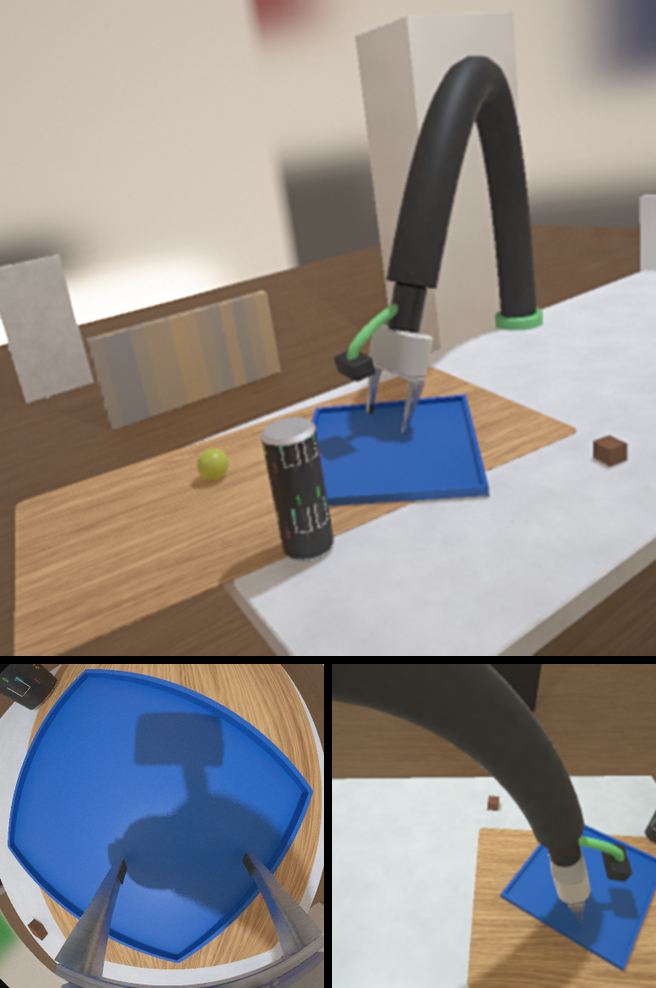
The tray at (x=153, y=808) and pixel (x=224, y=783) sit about 51 millimetres from each other.
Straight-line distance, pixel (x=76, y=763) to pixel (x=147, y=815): 71 millimetres.
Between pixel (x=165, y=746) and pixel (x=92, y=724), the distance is 65 millimetres.
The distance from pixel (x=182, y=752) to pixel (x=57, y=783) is 102 millimetres.
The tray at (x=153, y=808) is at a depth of 91 millimetres.
